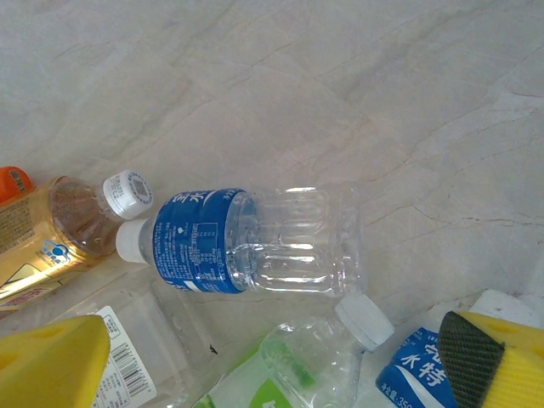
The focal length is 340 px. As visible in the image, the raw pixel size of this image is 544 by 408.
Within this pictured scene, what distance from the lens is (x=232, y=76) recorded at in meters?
0.25

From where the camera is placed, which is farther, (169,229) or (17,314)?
(17,314)

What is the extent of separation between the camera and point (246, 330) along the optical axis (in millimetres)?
236

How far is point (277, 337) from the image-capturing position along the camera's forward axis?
210 mm

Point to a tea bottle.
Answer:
(68,225)

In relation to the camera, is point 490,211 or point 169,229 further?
point 490,211

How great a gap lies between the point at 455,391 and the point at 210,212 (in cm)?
13.5

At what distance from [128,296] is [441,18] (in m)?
0.27

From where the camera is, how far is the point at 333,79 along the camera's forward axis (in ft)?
0.78

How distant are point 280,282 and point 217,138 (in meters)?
0.13

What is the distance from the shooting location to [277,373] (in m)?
0.18

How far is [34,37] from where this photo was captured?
0.29 m

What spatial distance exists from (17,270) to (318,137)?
0.700 ft

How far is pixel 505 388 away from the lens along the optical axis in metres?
0.07

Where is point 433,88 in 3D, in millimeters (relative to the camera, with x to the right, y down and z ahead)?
(113, -79, 225)

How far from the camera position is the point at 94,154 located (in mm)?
270

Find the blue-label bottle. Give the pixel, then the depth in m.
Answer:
(246, 242), 0.180 m

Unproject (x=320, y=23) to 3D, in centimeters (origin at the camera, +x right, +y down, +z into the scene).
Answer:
(3.9, -13.3, 24.3)

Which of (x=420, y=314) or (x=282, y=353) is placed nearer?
(x=282, y=353)
